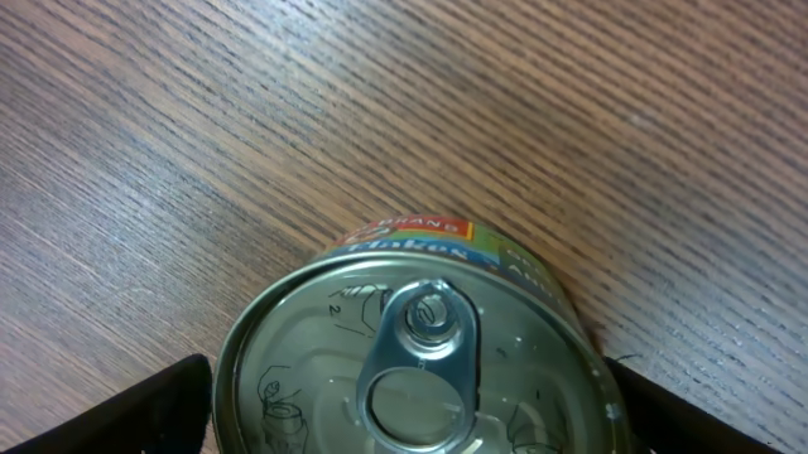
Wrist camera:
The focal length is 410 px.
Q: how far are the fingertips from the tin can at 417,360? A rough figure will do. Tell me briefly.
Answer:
The gap between the jaw tips and the tin can at 417,360 is about 3 centimetres.
